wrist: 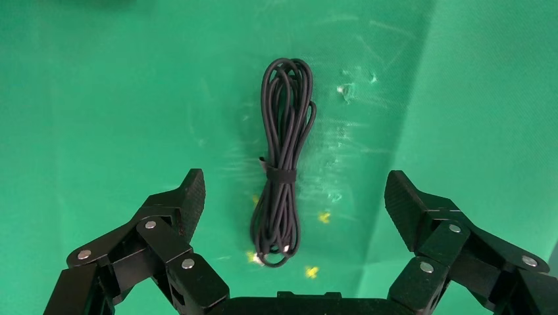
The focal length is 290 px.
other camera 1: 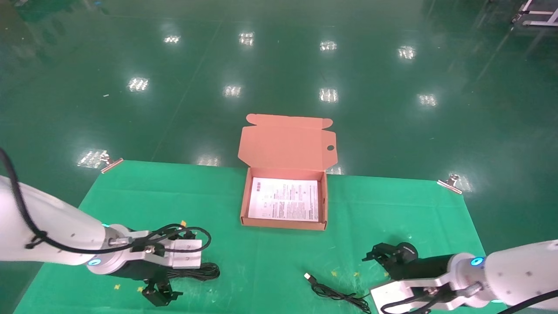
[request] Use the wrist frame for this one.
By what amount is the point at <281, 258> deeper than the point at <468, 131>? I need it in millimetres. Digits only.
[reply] 51
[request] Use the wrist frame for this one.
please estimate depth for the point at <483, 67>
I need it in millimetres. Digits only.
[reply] 248
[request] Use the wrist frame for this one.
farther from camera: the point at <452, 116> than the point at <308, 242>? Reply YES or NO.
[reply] NO
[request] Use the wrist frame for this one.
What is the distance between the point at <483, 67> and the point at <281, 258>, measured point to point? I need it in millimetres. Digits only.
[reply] 267
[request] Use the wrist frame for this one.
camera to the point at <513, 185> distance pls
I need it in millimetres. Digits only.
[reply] 270
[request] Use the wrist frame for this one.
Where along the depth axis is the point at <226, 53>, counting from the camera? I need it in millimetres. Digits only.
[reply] 268
